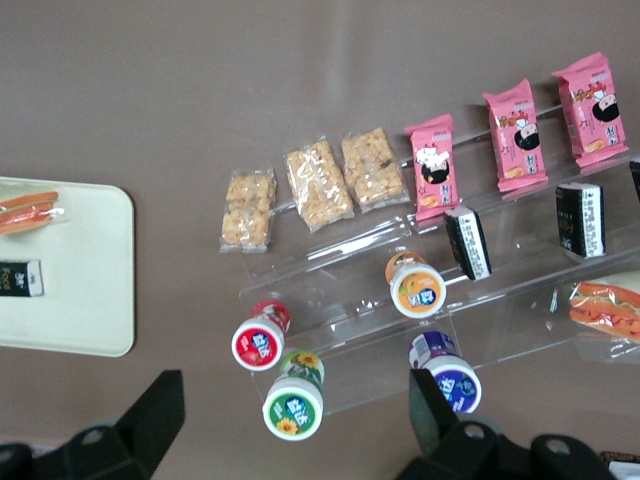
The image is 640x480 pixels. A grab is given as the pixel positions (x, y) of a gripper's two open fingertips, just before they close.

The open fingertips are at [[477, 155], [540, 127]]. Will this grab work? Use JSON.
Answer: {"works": true}

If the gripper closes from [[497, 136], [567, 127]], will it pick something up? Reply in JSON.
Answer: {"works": false, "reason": "finger_hits_object"}

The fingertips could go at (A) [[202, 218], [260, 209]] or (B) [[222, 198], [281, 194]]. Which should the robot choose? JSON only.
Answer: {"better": "B", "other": "finger_hits_object"}

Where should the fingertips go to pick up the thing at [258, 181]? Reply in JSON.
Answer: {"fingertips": [[221, 208], [280, 213]]}

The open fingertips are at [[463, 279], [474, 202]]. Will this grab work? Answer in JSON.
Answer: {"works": true}

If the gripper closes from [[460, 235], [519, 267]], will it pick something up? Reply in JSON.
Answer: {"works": false, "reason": "finger_hits_object"}

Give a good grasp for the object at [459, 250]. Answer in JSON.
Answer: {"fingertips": [[443, 247], [486, 235]]}

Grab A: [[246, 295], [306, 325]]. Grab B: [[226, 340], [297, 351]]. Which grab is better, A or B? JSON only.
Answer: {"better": "B", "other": "slips"}

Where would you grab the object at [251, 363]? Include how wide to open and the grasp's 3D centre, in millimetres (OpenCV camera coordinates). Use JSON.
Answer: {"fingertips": [[233, 320], [292, 351]], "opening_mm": 76, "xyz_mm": [-70, 109, 441]}

